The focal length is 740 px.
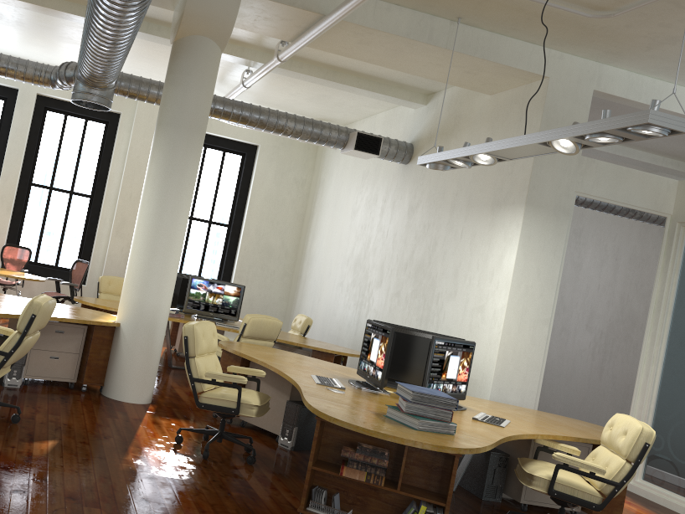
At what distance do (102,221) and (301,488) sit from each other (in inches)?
353

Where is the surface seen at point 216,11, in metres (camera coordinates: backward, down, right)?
(-7.08, -2.39, -1.21)

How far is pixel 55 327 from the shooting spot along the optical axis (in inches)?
270

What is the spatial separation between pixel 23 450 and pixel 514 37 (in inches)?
249

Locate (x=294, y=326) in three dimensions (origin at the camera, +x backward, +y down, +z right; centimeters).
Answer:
(-1152, 107, -75)

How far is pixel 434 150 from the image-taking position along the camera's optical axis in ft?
34.1

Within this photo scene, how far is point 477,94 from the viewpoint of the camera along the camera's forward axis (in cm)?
965

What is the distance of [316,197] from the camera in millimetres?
14314

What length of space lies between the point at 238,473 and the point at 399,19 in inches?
187

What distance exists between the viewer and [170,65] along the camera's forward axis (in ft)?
23.9

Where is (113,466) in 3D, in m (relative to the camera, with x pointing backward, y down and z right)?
(-4.93, 1.44, -1.55)

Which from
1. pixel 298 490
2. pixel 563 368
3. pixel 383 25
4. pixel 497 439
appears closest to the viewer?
pixel 497 439

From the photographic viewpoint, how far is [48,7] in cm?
885

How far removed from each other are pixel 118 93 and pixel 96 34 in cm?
300

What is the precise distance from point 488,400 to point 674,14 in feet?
12.6

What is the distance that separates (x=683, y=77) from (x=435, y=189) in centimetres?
294

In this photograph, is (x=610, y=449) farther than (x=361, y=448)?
Yes

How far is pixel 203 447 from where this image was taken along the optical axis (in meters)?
6.07

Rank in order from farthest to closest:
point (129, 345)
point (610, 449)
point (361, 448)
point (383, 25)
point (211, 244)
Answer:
1. point (211, 244)
2. point (383, 25)
3. point (129, 345)
4. point (610, 449)
5. point (361, 448)

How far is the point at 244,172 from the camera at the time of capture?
47.3 feet

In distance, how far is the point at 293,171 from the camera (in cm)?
1461

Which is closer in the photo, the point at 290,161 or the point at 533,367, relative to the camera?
the point at 533,367

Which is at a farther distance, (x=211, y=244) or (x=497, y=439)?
(x=211, y=244)
